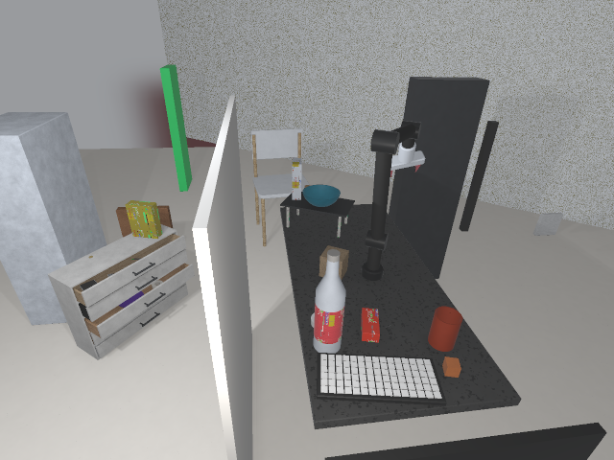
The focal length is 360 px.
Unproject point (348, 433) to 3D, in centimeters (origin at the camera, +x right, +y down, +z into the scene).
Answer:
(18.8, 91.8, 161.8)

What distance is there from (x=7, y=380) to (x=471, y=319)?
2.60 metres

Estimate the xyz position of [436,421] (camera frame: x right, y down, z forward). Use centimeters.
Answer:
(60.8, 89.5, 168.0)

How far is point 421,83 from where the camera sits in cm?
192.3

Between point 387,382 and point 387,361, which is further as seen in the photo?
point 387,361

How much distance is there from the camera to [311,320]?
104.6 centimetres

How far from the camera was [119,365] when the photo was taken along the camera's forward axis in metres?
1.91

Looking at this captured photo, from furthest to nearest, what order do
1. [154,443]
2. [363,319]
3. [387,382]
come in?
1. [154,443]
2. [363,319]
3. [387,382]

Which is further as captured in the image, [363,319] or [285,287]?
[285,287]

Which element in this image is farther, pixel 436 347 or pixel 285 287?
pixel 285 287

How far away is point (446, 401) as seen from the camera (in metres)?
0.85

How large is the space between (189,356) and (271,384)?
0.49 meters

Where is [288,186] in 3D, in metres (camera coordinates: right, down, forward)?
(-0.151, -0.352, 2.900)

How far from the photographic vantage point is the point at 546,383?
6.146ft

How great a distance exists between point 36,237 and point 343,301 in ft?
5.88

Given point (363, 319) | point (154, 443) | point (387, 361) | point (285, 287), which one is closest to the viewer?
point (387, 361)

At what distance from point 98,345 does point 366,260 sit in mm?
1517

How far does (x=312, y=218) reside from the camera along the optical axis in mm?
1638

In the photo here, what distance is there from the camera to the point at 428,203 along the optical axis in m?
2.30

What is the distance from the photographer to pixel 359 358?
0.93 m

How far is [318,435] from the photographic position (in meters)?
1.61

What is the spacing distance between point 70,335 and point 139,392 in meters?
0.65

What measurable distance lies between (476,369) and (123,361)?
1.77 metres
